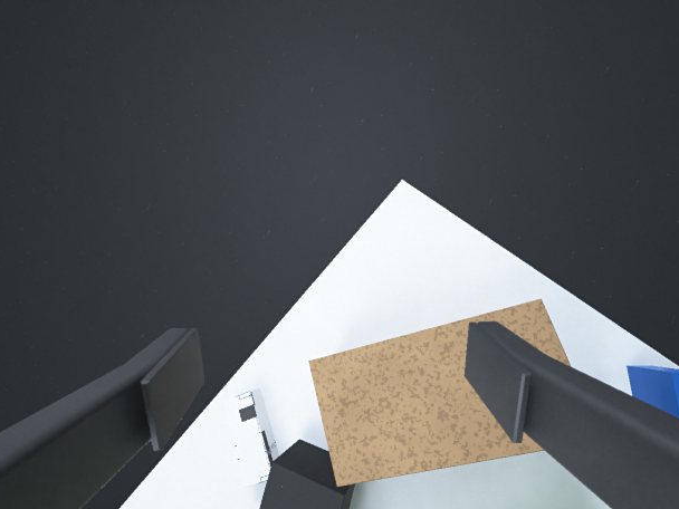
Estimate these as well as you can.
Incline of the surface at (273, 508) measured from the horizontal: 0°
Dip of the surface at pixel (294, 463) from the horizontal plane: 90°
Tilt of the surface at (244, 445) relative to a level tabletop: 0°
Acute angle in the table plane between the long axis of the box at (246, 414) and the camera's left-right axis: 69°
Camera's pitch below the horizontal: 70°
